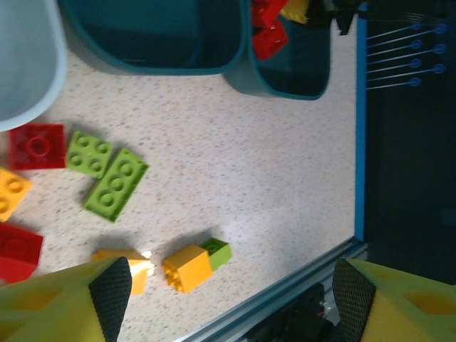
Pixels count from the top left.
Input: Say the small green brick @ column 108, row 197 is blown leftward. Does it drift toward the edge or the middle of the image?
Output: The edge
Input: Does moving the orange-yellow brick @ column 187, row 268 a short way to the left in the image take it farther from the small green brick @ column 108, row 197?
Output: No
